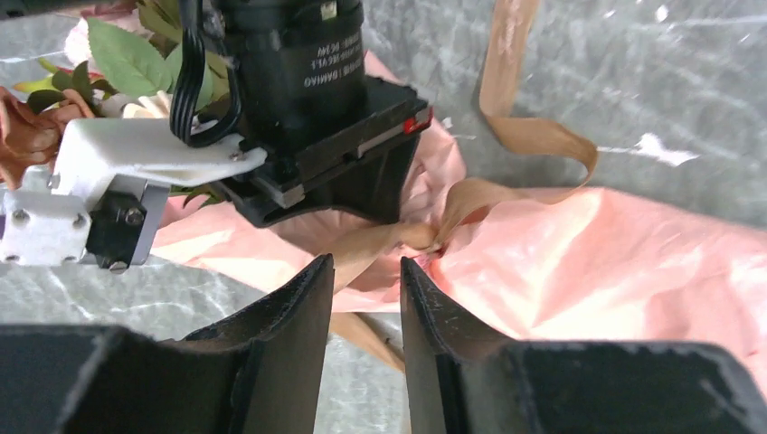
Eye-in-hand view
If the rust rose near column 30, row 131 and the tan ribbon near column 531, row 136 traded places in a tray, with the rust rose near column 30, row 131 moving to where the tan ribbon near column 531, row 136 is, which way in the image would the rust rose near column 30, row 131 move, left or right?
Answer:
right
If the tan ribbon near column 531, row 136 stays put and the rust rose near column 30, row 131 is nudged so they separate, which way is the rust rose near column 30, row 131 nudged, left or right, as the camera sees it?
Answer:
left
